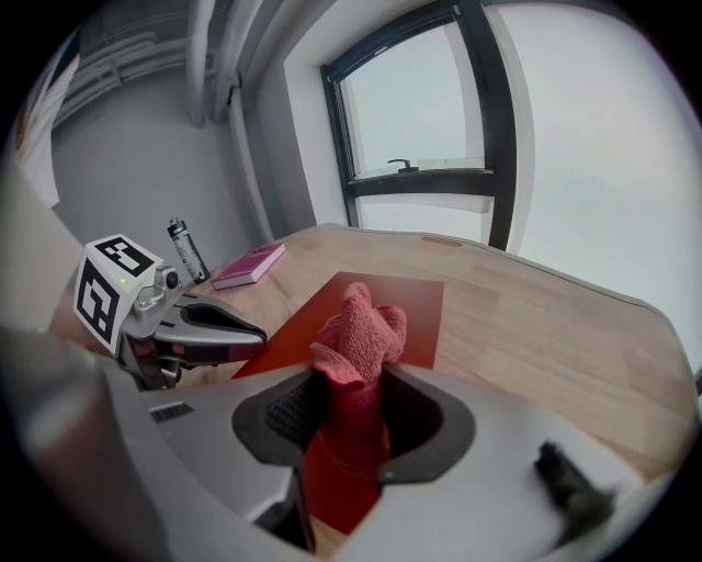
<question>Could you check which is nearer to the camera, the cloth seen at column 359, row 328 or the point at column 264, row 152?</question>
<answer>That's the cloth seen at column 359, row 328.</answer>
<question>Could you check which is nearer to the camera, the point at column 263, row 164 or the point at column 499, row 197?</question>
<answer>That's the point at column 499, row 197.</answer>
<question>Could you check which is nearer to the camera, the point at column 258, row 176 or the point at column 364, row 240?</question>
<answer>That's the point at column 364, row 240.</answer>
